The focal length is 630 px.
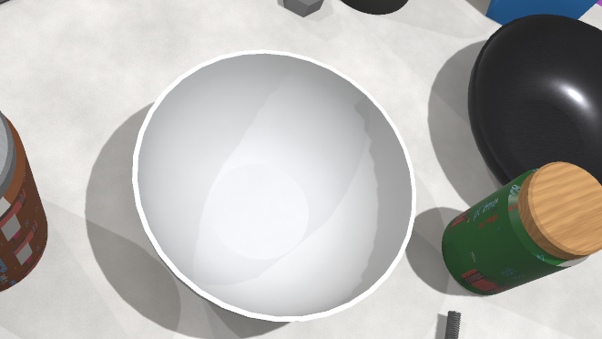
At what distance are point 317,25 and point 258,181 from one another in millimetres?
159

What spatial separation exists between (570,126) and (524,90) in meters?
0.053

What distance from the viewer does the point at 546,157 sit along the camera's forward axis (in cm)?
55.0

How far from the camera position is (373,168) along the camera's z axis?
456 millimetres

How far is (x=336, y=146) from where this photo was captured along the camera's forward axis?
1.546ft

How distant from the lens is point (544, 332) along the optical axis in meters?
0.489

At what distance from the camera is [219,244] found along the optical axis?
1.448ft

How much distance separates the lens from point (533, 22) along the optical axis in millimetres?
548

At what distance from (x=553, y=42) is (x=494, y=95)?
76 millimetres

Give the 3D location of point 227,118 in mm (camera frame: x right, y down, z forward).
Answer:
(-54, -37, 460)

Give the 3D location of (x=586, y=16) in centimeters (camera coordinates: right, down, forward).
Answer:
(28.7, -15.3, 63.7)

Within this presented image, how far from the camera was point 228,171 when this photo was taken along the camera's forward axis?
18.31 inches

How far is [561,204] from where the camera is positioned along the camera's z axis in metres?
0.392

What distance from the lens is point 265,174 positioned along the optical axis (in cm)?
47.2

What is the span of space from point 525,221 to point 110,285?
0.271 m

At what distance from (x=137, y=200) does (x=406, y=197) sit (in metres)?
0.176

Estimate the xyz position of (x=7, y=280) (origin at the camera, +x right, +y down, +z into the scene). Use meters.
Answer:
(-0.177, 0.067, 0.379)
